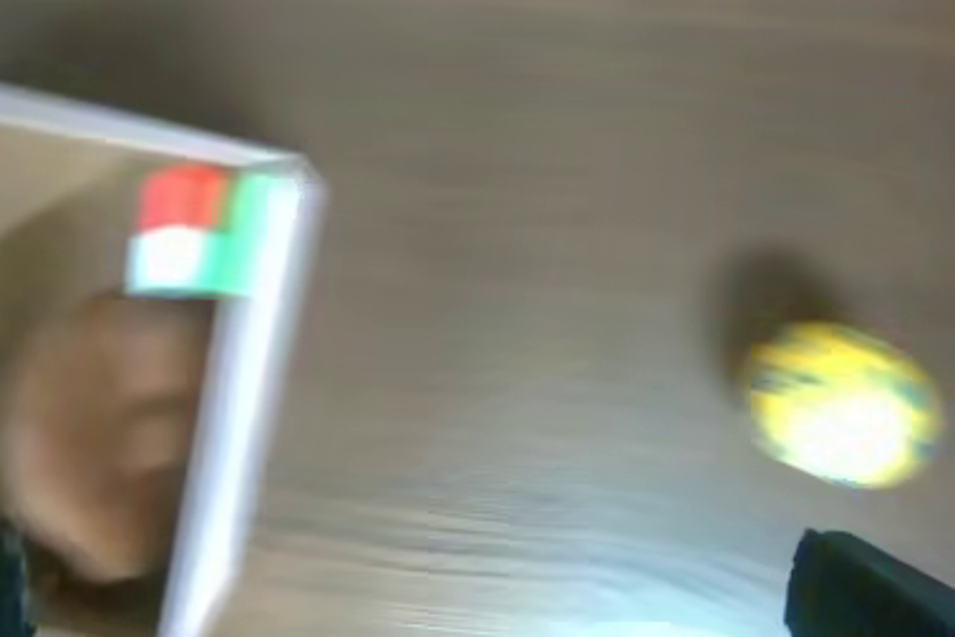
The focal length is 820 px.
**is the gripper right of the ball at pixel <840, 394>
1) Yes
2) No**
2)

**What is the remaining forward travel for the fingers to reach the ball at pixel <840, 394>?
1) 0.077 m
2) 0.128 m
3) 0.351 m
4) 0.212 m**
4)

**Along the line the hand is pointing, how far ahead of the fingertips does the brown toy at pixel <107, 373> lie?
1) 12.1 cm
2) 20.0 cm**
2)

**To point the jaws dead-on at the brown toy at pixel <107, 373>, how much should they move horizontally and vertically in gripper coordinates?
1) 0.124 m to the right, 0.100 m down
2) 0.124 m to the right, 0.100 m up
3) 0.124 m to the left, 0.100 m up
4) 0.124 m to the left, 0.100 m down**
4)

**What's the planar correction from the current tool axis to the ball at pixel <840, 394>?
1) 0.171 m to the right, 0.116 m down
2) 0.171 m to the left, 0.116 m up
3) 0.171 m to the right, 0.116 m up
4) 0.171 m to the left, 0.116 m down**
1)

